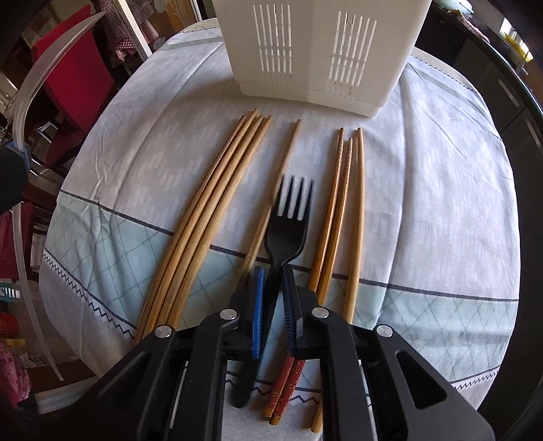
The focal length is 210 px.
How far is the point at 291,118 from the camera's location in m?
0.16

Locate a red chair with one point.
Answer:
(75, 75)

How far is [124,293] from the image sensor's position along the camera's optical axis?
0.13 metres

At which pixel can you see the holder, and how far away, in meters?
(319, 51), 0.104 meters

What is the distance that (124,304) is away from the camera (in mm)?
130

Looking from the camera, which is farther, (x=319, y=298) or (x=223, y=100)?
(x=223, y=100)

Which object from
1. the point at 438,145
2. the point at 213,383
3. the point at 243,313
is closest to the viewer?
the point at 213,383

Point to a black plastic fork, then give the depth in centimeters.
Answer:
[288,224], 13.5 centimeters

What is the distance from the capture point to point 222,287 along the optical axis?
0.13m

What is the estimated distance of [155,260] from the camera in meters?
0.14

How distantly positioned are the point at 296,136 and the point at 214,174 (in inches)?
2.76

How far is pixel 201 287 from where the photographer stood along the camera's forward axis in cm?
13.1

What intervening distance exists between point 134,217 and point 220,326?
13.0 centimetres

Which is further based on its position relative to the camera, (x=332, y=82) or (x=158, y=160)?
(x=158, y=160)

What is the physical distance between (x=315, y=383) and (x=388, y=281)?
0.09 m

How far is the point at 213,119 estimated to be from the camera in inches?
6.54

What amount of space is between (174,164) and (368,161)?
0.16 m

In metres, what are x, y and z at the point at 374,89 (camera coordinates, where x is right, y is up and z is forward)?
(0.081, 0.104, 0.122)

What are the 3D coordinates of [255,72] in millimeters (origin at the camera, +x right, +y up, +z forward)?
(-12, 124, 138)

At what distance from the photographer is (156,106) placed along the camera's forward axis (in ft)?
0.60
